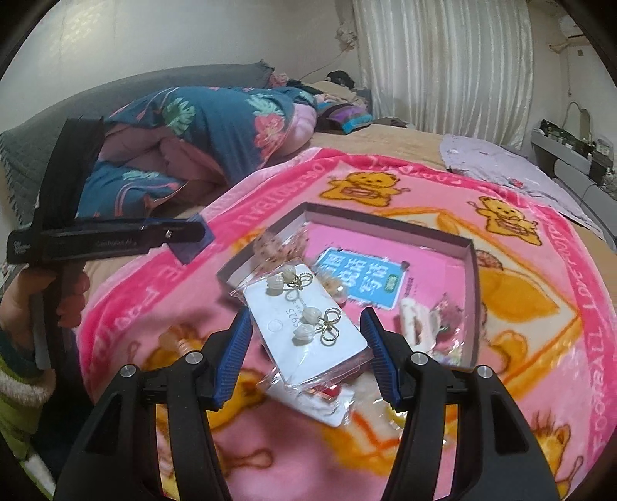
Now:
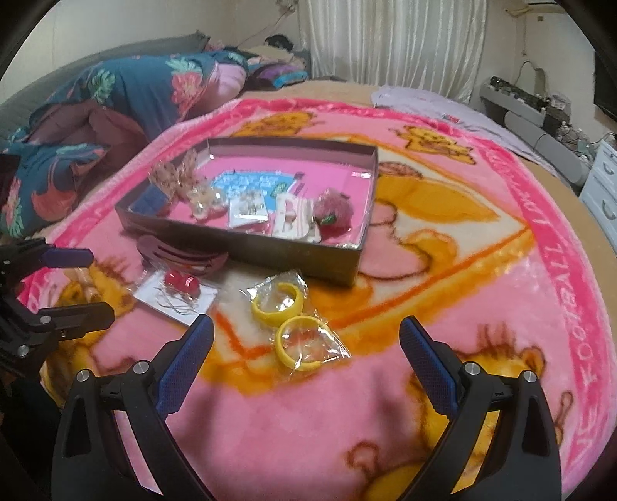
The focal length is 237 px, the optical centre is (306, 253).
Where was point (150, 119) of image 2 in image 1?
[233, 162]
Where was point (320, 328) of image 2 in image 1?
hidden
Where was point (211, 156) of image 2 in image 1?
[309, 223]
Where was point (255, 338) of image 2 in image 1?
[388, 433]
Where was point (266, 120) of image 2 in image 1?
[351, 179]
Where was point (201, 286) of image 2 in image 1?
[341, 390]
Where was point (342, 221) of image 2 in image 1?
[453, 329]
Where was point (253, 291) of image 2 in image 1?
hidden
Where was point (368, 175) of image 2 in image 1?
[462, 269]
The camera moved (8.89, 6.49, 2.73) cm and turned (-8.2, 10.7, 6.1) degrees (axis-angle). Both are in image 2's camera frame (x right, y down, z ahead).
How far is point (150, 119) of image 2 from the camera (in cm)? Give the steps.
Match in image 1: (233, 162)
Lens distortion: too large to triangulate
Estimated depth ≈ 42.5 cm
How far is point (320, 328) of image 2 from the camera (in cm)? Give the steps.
Match in image 1: hidden, so can't triangulate
Estimated depth ≈ 14.9 cm
